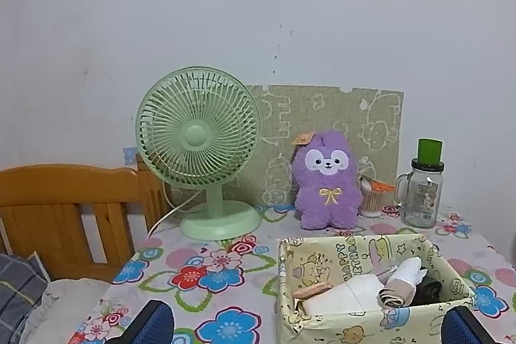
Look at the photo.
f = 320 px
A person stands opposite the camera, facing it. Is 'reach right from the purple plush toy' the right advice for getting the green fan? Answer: Yes.
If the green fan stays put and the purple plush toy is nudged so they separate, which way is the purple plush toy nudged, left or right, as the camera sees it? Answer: Right.
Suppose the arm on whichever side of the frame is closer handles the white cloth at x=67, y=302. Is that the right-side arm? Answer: No.
